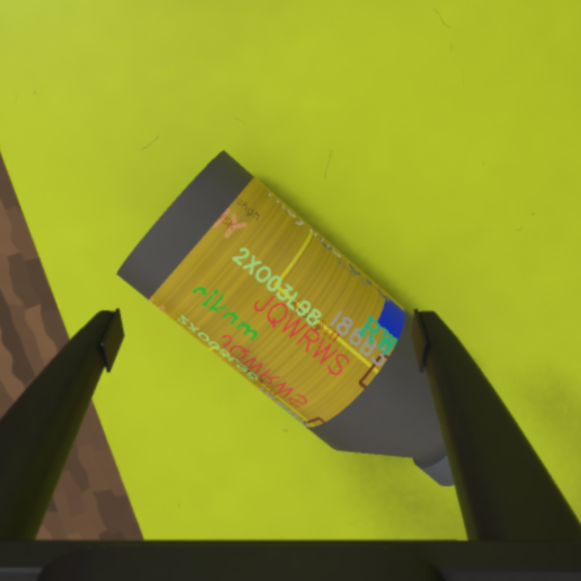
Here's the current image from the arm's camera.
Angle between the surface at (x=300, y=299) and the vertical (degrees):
66
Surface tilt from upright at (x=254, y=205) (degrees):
35
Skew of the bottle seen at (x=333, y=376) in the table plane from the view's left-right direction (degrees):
41
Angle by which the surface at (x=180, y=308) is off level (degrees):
39
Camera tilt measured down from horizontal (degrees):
75
